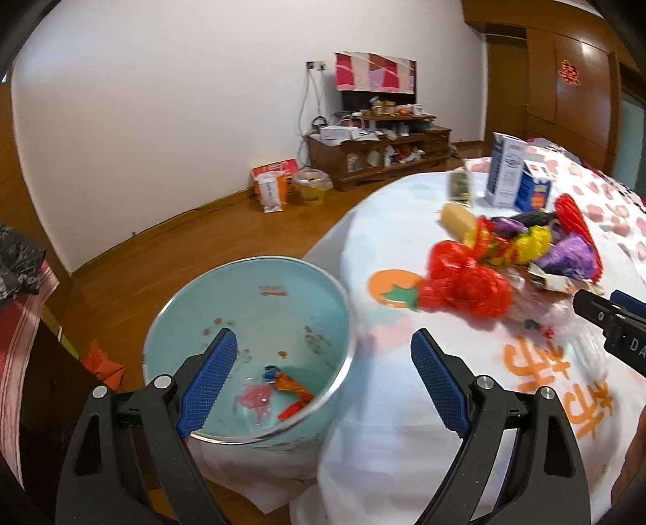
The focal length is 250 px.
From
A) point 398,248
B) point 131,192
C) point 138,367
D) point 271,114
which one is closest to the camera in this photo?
point 398,248

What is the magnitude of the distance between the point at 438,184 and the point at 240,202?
5.738 ft

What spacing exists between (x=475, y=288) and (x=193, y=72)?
6.586ft

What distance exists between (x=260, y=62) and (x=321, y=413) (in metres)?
2.104

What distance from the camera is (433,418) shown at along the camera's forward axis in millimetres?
134

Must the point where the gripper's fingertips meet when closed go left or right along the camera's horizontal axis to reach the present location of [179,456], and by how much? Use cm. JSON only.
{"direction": "left", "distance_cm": 3.4}

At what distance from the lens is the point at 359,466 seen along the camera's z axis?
0.140m

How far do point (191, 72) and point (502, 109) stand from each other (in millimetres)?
4193

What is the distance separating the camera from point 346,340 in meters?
0.204

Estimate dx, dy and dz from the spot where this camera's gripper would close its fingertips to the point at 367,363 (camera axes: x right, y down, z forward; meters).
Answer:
(0.034, 0.039, 0.047)

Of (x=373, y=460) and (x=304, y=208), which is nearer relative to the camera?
(x=373, y=460)

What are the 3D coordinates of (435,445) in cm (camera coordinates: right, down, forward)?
(7.4, 11.9, 12.1)

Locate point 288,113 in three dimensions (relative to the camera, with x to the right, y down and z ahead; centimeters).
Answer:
(-28.2, -123.1, 173.8)

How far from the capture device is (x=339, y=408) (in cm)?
18.6

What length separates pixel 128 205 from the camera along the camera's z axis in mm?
1443

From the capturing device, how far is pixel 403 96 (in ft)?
6.387

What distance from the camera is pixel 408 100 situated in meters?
1.993

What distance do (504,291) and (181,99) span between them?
1996 mm

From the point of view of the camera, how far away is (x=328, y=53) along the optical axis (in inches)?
61.03

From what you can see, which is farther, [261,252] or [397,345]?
[261,252]

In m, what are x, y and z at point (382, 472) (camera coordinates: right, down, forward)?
(0.042, 0.147, 0.128)

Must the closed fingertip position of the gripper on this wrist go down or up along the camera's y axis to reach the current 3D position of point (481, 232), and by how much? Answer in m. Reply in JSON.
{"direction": "up", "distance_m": 0.065}

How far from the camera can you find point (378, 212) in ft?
1.128

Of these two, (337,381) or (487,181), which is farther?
(487,181)

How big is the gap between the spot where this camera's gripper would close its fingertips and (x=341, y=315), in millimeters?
115

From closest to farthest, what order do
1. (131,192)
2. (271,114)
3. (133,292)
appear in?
(133,292), (131,192), (271,114)

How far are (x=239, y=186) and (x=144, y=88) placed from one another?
1169mm
